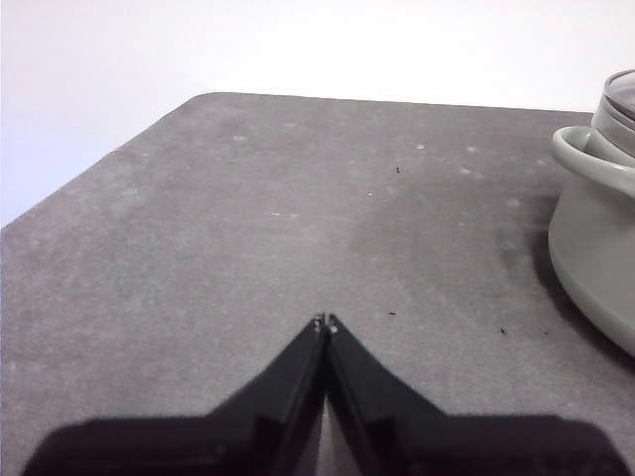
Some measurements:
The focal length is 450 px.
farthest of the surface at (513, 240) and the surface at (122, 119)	The surface at (122, 119).
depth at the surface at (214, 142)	57 centimeters.
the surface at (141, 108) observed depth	77 centimeters.
